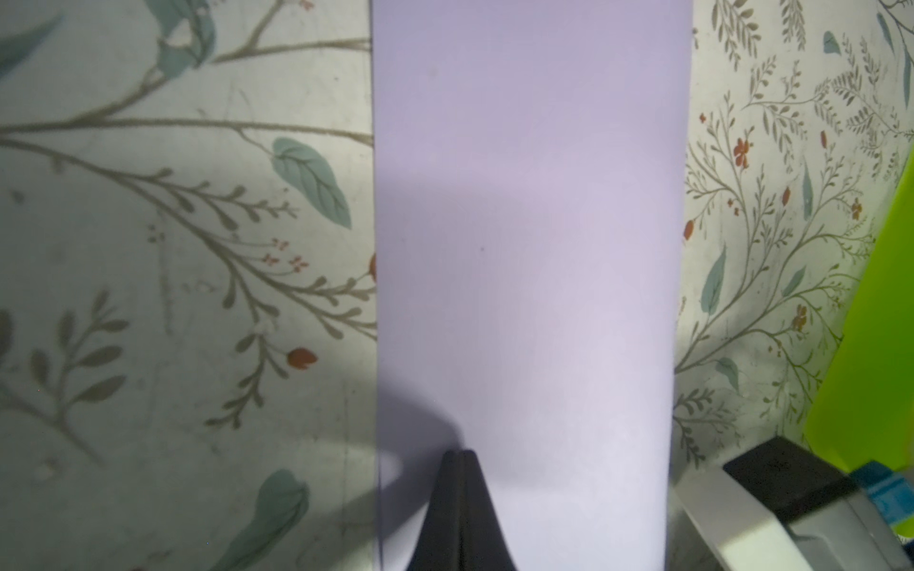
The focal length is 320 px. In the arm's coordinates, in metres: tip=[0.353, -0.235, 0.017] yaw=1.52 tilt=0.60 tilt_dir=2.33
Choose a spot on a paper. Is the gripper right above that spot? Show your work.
Paper: pixel (529, 237)
Where the gripper would land: (451, 458)
Gap right in the picture ≈ 0.023 m
Gap up in the picture ≈ 0.063 m
Picture right, in the arm's axes = (cos(yaw), sin(yaw)) = (cos(1.52), sin(1.52)) = (0.051, 0.999)
Picture up, in the arm's axes = (-sin(yaw), cos(yaw)) = (-0.999, 0.051)
Move = gap right * picture right + gap up * picture up = 0.023 * (0.051, 0.999) + 0.063 * (-0.999, 0.051) = (-0.062, 0.026) m
Target = tip + move = (0.353, -0.235) + (-0.062, 0.026) = (0.291, -0.209) m
Length of the move = sqrt((-0.062)^2 + 0.026^2) = 0.067 m
Lined up (within 0.02 m)? 0.067 >= 0.02, so no
